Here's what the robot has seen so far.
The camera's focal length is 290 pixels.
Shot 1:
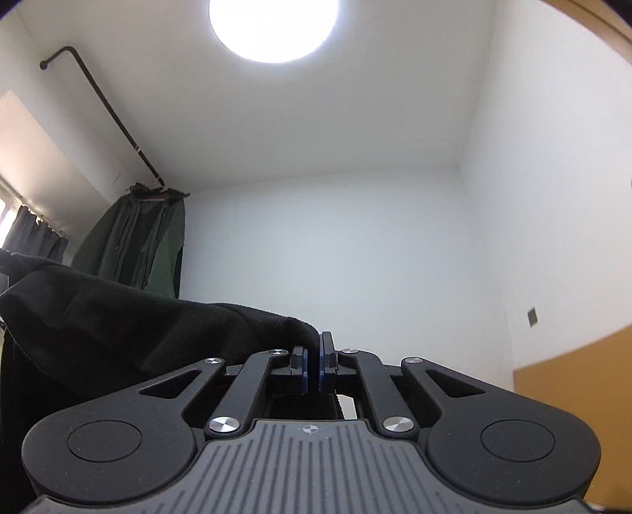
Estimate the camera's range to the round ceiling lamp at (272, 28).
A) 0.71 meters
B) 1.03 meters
B)

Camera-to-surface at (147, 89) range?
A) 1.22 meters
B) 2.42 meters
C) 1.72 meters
A)

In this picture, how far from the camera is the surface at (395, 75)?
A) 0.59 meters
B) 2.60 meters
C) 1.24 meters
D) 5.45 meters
C)

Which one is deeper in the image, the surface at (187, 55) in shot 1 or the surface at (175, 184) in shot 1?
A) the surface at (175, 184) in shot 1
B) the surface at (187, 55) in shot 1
A)

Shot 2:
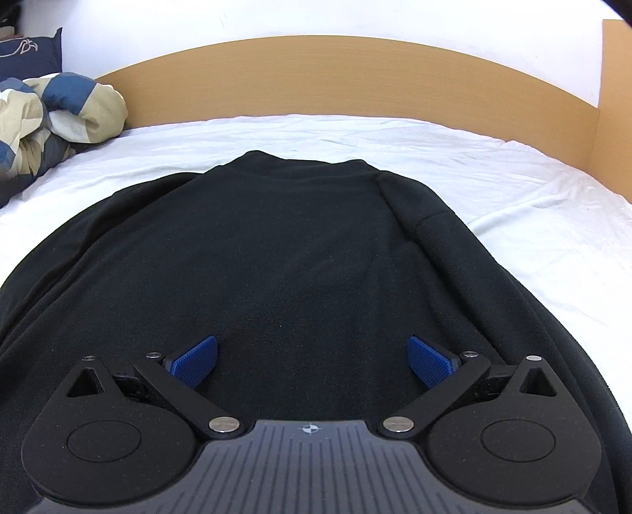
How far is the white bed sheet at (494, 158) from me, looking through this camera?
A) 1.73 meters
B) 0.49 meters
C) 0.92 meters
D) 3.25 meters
B)

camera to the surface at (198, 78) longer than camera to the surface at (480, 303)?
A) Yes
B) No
A)

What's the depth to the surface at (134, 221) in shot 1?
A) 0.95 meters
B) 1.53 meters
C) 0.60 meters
B)

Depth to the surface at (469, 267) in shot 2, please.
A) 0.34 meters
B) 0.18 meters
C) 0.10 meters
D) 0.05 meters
B)

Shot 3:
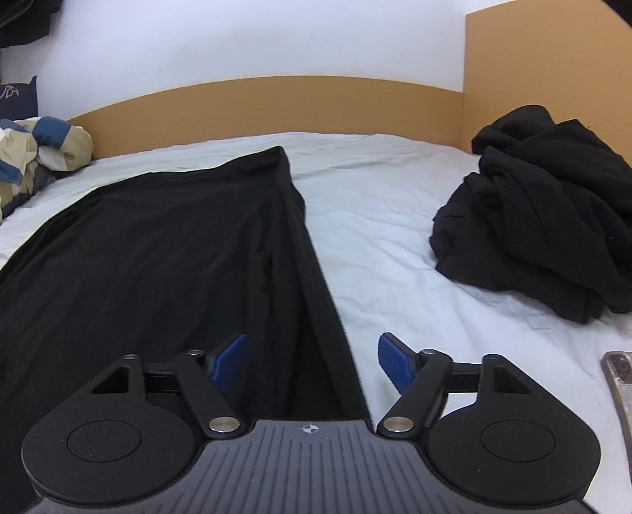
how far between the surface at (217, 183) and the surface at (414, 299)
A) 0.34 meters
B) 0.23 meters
A)

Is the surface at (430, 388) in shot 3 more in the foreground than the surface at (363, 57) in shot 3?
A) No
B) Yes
B)

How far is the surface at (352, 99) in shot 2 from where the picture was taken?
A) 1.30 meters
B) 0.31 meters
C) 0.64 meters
C)

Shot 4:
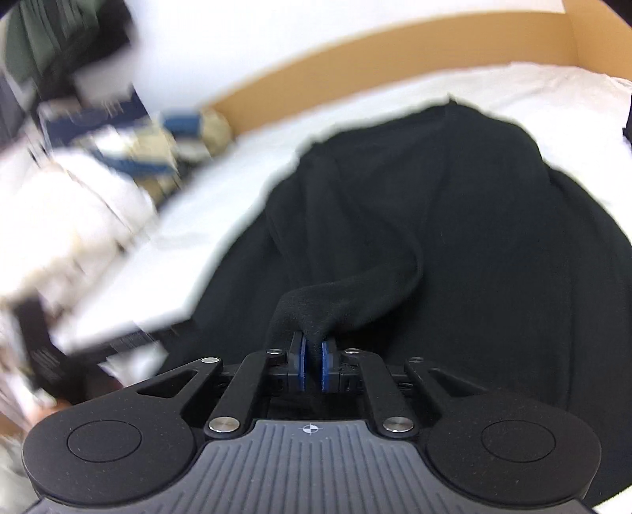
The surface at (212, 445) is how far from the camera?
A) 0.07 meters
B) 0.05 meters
B)

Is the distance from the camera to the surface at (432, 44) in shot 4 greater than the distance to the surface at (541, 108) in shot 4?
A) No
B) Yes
B)

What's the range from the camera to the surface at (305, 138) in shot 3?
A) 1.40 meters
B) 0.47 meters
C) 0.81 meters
C)

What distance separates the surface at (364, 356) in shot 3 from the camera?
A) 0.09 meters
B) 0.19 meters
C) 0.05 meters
B)

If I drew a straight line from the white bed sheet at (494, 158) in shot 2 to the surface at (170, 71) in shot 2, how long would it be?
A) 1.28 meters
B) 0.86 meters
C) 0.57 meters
B)

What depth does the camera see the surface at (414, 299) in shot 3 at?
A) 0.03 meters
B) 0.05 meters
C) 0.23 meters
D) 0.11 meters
C)

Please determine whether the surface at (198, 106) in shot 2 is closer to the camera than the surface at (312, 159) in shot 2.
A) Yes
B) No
B)

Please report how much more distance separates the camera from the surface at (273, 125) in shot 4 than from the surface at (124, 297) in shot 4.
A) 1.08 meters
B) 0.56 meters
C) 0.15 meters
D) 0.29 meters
B)

